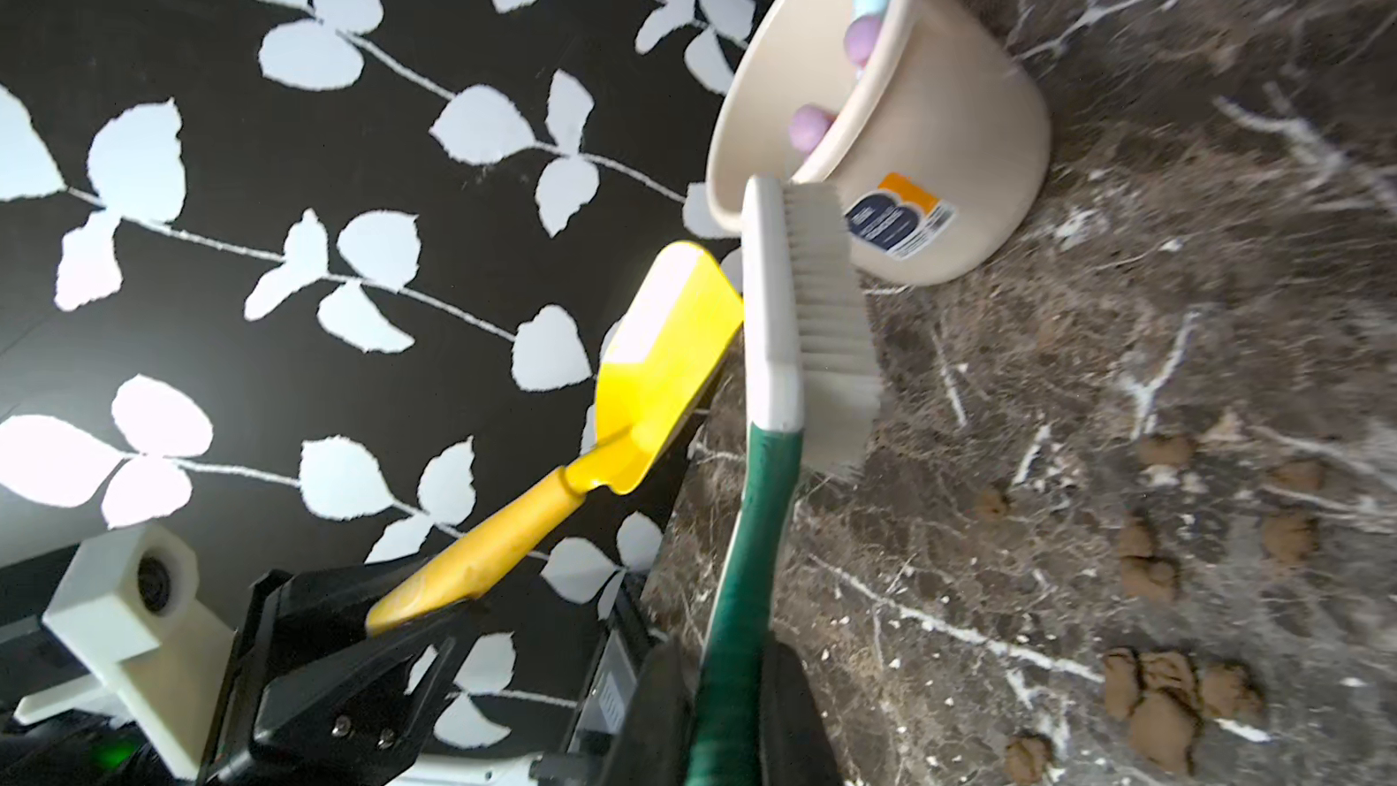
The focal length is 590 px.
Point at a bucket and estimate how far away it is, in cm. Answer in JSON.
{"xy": [933, 148], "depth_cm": 35.9}
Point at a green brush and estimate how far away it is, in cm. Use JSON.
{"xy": [809, 377], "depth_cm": 12.5}
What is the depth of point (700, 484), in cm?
70.1
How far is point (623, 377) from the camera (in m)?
0.239
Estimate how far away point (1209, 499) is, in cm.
28.3
